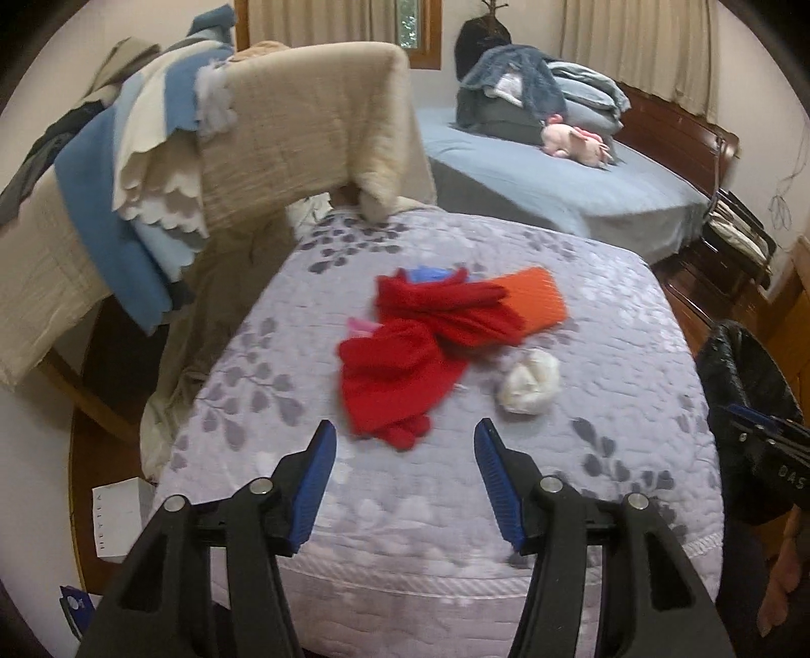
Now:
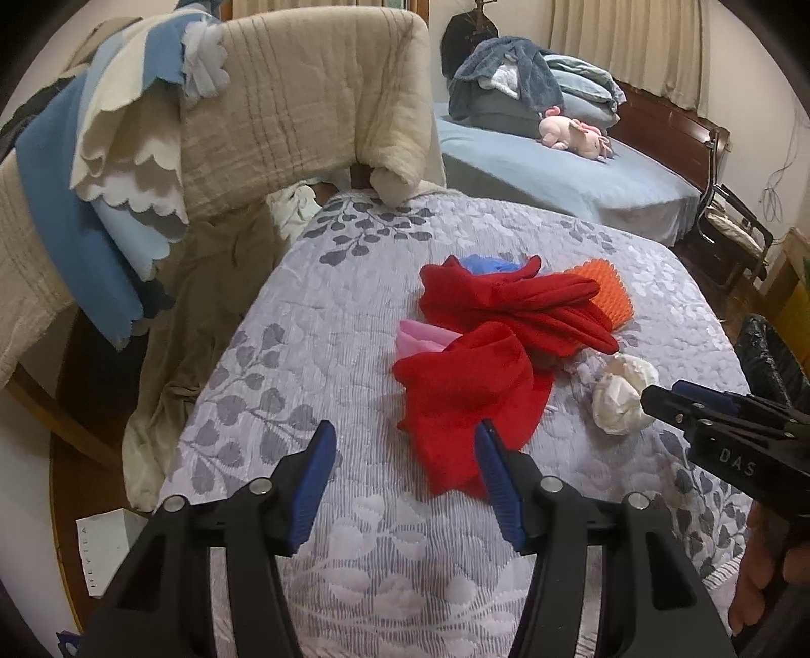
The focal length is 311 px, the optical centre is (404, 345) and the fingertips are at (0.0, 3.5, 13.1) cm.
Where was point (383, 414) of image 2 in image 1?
[336, 383]
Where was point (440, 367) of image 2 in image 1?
[361, 349]
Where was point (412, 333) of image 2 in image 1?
[355, 325]
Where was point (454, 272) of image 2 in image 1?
[393, 281]
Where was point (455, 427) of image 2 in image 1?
[371, 390]
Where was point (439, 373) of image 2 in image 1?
[361, 353]
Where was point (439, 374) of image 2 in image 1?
[361, 354]
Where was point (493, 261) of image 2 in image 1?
[434, 271]
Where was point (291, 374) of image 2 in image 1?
[278, 353]
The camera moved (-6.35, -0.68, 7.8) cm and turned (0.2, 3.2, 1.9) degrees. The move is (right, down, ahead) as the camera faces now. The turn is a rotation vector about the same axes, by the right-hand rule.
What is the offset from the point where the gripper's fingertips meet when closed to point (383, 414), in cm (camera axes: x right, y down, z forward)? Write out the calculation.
Same point in image 1: (336, 383)
Lens distortion: small
Corrected for the turn = (336, 383) rotated by (-0.2, -3.2, -1.9) degrees = (319, 387)
Parallax in x = 319 - 383 = -64 px
Pixels from centre = 319 - 404 = -85 px
Depth = (focal length * move right - pixels from centre * move ahead) / parallax = (311 * (-6.35) - (-85) * 7.8) / (-64) = (-1974.85 - (-663)) / (-64) = -1311.85 / (-64) = 20.5 cm
Right of the camera: about -1.4 cm
Down from the camera: about 4.7 cm
Offset = (right, down, depth) - fingertips = (-1.4, 4.7, 20.5) - (0.0, 3.5, 13.1) = (-1.4, 1.2, 7.4) cm
Would the fingertips close on that exact spot? no
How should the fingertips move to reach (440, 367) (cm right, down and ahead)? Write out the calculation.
Same point in image 1: (361, 349)
Lens distortion: small
Corrected for the turn = (361, 349) rotated by (-0.2, -3.2, -1.9) degrees = (343, 352)
Parallax in x = 343 - 440 = -97 px
Pixels from centre = 343 - 404 = -61 px
Depth = (focal length * move right - pixels from centre * move ahead) / parallax = (311 * (-6.35) - (-61) * 7.8) / (-97) = (-1974.85 - (-475.8)) / (-97) = -1499.05 / (-97) = 15.5 cm
Right of the camera = (x - centre x) * depth / focal length = (440 - 404) * 15.5 / 311 = 1.8 cm
Down from the camera = (y - centre y) * depth / focal length = (367 - 345) * 15.5 / 311 = 1.1 cm
Offset = (right, down, depth) - fingertips = (1.8, 1.1, 15.5) - (0.0, 3.5, 13.1) = (1.8, -2.4, 2.4) cm
Would the fingertips close on that exact spot? no
